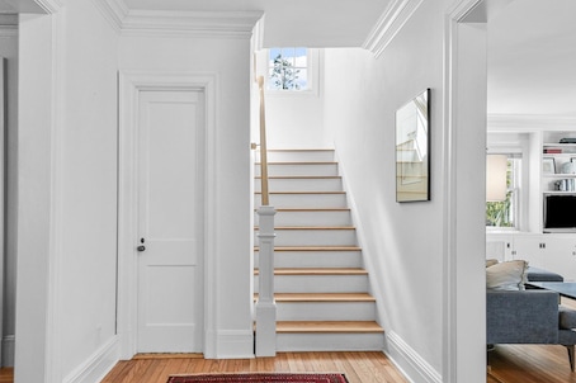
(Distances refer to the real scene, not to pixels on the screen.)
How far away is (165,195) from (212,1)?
147cm

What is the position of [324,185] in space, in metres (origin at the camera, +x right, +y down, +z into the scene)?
(0.43, -0.06, 5.43)

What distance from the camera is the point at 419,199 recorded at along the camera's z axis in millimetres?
2853

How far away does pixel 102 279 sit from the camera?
2.96 metres

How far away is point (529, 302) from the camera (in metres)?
3.14

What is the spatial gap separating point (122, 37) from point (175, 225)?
59.3 inches

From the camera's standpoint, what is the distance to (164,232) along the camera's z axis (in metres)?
3.41

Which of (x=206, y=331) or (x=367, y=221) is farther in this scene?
(x=367, y=221)

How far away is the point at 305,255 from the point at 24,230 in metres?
2.63

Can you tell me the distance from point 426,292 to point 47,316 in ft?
7.16

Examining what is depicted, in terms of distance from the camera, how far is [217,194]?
3375 mm

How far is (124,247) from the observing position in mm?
3293

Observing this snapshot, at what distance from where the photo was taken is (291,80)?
700 cm

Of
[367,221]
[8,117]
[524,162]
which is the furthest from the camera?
[524,162]

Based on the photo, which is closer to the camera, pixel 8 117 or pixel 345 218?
pixel 8 117

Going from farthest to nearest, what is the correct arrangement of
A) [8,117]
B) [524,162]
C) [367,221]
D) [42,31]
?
1. [524,162]
2. [367,221]
3. [8,117]
4. [42,31]

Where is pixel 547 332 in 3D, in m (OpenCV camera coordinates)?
(1.82, 1.00, 3.18)

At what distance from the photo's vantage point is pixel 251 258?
3410 millimetres

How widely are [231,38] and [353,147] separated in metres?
1.95

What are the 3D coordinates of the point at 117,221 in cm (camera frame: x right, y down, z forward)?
(-130, 23, 330)

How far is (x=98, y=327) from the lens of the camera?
287 cm

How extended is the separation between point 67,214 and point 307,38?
2.54 m

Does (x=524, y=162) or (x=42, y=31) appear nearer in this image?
(x=42, y=31)
